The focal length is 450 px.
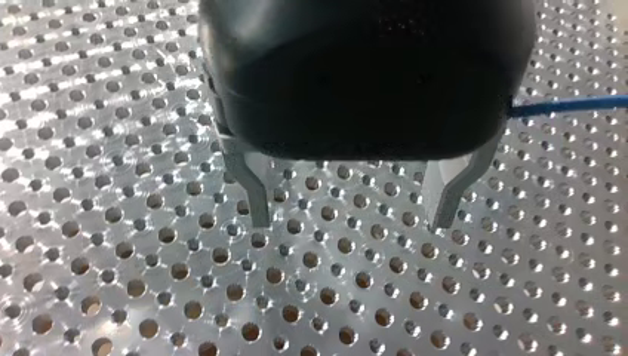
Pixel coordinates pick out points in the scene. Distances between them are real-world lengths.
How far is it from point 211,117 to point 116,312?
11.6cm

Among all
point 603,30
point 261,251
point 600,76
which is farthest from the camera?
point 603,30

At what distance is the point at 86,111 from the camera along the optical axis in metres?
0.251

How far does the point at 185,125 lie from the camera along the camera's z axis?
0.837 feet

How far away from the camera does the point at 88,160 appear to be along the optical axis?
0.237m

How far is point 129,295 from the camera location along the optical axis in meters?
0.207

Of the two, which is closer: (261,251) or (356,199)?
(261,251)

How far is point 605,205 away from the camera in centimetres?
26.9

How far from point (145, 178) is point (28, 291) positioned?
0.073m

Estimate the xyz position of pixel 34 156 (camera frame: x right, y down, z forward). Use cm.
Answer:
(-14.7, -1.8, 23.4)

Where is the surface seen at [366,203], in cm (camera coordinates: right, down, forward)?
(2.6, 0.7, 24.8)

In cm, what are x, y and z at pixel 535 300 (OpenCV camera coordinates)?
(11.1, 5.6, 23.3)

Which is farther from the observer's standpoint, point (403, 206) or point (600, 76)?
point (600, 76)

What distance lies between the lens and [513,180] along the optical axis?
0.268 meters

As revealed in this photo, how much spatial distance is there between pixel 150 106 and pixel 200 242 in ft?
0.296

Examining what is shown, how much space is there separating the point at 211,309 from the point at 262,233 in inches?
1.75

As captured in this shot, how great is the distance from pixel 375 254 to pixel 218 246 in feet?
0.263

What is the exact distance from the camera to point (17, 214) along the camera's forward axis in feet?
0.715

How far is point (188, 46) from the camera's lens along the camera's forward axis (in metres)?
0.284

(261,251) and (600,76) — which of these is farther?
(600,76)

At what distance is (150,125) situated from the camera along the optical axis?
252mm

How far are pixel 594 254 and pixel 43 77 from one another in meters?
0.327

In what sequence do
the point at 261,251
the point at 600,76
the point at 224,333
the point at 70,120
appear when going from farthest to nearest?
the point at 600,76 → the point at 70,120 → the point at 261,251 → the point at 224,333
